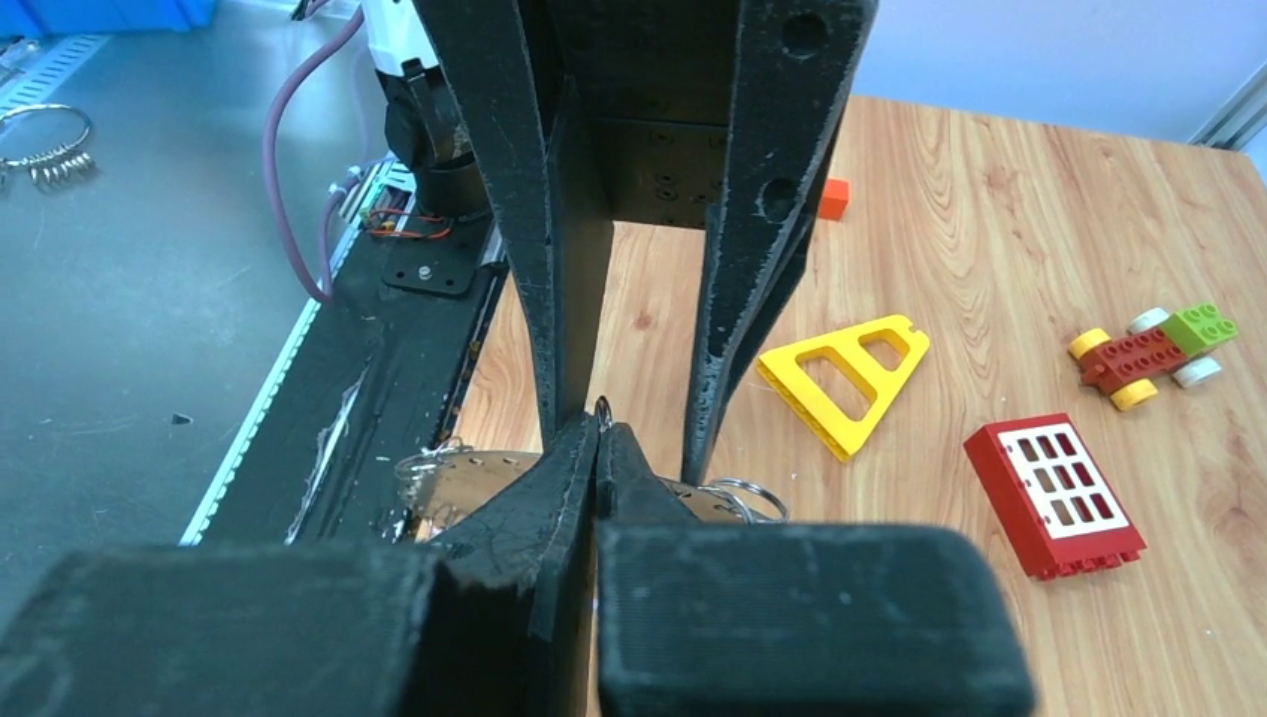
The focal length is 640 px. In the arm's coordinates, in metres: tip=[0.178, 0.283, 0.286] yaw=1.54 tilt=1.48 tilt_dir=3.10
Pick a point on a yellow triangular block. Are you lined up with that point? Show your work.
Yellow triangular block: pixel (841, 432)
Going straight down, the gripper lands at: (572, 647)
Gap right in the image ≈ 0.179 m
Gap up in the image ≈ 0.139 m
Image right, in the arm's axes = (cos(yaw), sin(yaw)) = (cos(1.54), sin(1.54)) = (0.031, 1.000)
Image up, in the arm's axes = (-sin(yaw), cos(yaw)) = (-1.000, 0.031)
Move = gap right * image right + gap up * image up = 0.179 * (0.031, 1.000) + 0.139 * (-1.000, 0.031) = (-0.133, 0.183) m
Target = tip + move = (0.178, 0.283) + (-0.133, 0.183) = (0.045, 0.466) m
Length of the move = sqrt((-0.133)^2 + 0.183^2) = 0.226 m
Lined up (within 0.02 m)? 0.226 >= 0.02, so no
